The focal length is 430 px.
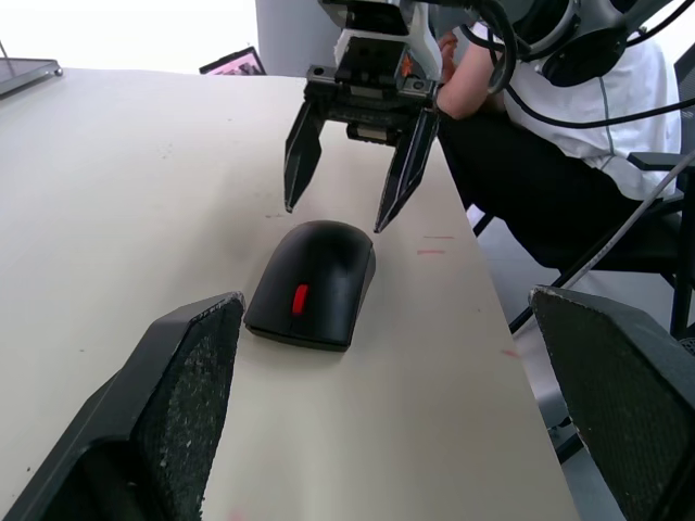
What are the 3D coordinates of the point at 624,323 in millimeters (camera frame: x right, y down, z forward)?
(47, 11, 72)

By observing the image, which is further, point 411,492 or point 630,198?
point 630,198

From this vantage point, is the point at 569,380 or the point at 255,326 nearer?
the point at 569,380

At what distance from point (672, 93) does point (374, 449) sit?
40.64 inches

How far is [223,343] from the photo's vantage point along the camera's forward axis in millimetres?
90

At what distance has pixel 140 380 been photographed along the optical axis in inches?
2.46

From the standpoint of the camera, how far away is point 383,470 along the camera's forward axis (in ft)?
0.58

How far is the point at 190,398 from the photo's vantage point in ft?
0.23

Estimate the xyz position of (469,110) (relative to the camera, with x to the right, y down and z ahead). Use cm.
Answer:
(26.3, -32.7, 92.8)

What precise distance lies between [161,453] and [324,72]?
239 mm

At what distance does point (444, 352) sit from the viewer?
230mm

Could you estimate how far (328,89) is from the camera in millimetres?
251

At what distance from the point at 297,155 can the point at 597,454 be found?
21.7 centimetres

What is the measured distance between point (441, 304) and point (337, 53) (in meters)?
0.16

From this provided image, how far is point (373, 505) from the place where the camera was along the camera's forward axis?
0.542 feet

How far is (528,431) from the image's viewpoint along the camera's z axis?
0.19m

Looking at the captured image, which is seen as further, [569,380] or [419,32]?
[419,32]

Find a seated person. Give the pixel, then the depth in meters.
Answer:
[565,163], 0.883 meters
